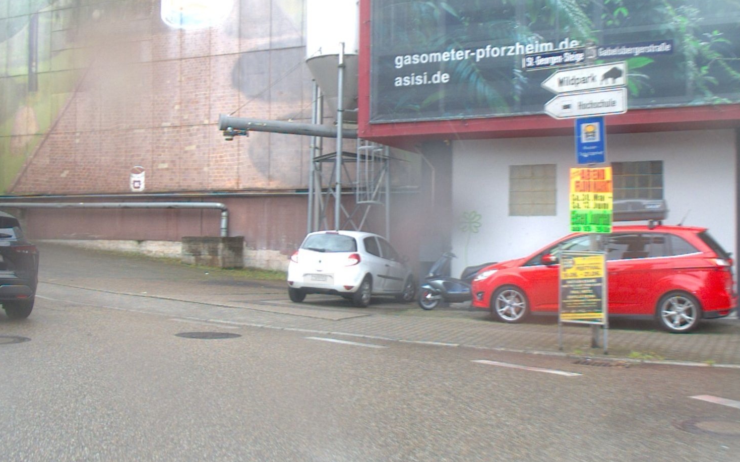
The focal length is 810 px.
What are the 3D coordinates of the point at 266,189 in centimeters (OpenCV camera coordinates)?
(-345, -132, 2747)

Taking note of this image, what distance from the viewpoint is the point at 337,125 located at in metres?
24.0

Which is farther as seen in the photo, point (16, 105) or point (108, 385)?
point (16, 105)

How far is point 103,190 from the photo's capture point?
31.0 meters

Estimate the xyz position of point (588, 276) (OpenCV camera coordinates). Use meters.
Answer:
(2.92, 0.59, 10.82)

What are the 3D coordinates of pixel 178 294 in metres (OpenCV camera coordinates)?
(-4.03, 1.27, 17.39)

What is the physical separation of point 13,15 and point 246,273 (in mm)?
16432

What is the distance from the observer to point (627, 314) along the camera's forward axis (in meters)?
13.2

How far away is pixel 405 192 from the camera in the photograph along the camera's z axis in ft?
82.9

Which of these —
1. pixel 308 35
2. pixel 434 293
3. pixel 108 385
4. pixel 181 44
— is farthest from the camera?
pixel 181 44

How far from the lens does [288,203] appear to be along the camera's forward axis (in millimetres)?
27209

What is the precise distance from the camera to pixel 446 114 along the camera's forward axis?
623 inches

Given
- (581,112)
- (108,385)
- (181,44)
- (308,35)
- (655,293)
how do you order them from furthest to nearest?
1. (181,44)
2. (308,35)
3. (655,293)
4. (581,112)
5. (108,385)

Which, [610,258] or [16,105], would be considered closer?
[610,258]

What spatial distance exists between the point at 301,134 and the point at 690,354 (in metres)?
15.0

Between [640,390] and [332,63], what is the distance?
55.8ft

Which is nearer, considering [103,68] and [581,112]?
[581,112]

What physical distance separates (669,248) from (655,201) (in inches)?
35.2

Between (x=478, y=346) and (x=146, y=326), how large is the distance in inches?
190

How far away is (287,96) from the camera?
1085 inches

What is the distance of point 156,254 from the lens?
97.1 ft

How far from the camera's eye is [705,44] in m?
13.7

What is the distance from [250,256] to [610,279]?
54.6 feet
